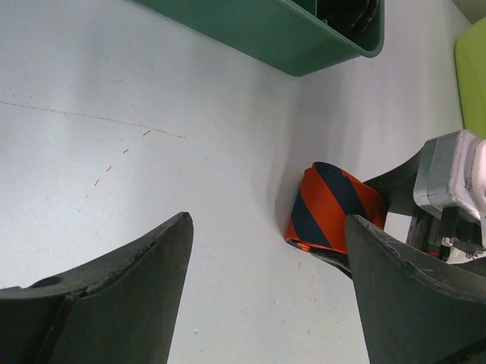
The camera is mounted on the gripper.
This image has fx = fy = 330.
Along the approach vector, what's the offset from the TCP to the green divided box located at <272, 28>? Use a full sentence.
In the gripper's forward direction, the gap from the tips to the green divided box located at <272, 28> measures 15.1 cm.
